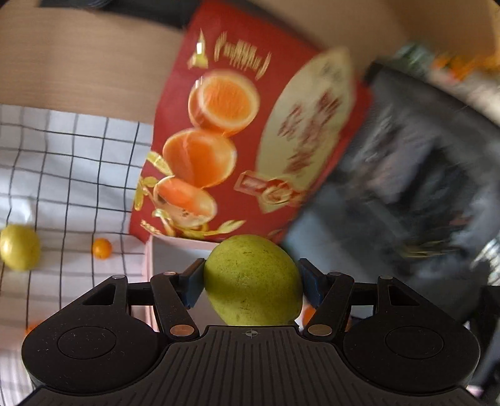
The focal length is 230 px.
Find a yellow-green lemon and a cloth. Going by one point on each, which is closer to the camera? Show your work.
Yellow-green lemon: pixel (253, 281), depth ~ 10.9 cm
Cloth: pixel (62, 162), depth ~ 26.1 cm
Compare the depths: 10.9 < 26.1
Closer: yellow-green lemon
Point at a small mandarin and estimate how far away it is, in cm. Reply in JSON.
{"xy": [102, 248], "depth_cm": 26.9}
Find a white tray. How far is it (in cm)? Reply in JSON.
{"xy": [175, 250], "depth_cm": 29.7}
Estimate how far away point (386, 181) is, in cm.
30.3
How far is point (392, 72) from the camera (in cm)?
27.4
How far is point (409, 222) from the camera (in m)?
0.288
